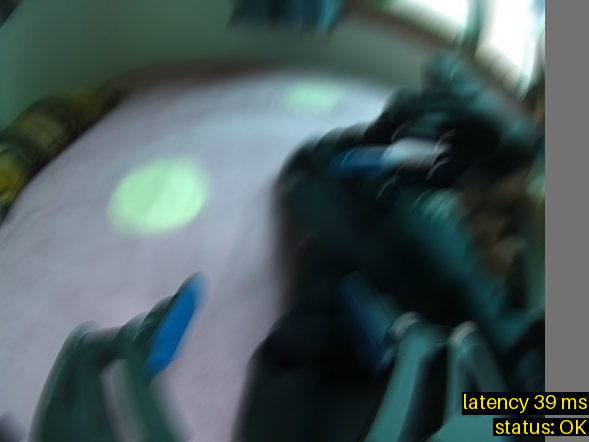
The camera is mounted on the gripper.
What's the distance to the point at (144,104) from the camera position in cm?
Around 33.6 cm.

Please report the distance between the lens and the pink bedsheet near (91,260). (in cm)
That's 14.1 cm.

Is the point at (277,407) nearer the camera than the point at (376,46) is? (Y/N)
Y.

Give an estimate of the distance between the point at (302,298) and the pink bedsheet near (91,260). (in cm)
Somewhere around 17.5 cm.

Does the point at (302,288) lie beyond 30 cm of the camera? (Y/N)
N.

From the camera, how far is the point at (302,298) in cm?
Somewhere near 13.7 cm.

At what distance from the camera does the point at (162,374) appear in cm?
9.9 cm from the camera.

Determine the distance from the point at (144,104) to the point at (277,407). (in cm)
Straight line: 48.3 cm.

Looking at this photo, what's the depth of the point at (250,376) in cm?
The camera is 11.1 cm from the point at (250,376).

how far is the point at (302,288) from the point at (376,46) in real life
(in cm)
Best guess: 73.9 cm.

